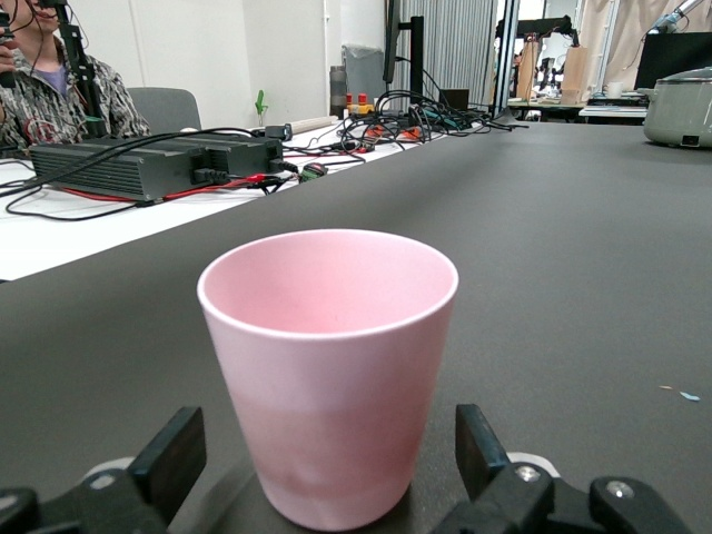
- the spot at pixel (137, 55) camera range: 2.12 m
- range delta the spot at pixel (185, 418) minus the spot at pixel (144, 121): -1.39 m
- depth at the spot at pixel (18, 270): 0.35 m
